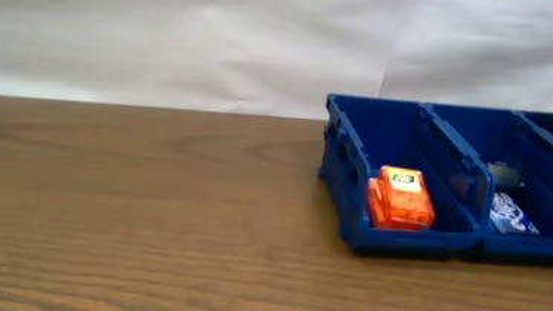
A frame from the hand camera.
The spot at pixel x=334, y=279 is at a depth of 14.6 in.
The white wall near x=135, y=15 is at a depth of 21.8 in.
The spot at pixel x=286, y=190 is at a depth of 18.8 in.
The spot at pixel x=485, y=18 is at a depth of 23.4 in.
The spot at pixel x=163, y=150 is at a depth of 20.3 in.
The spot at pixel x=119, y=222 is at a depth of 15.4 in.
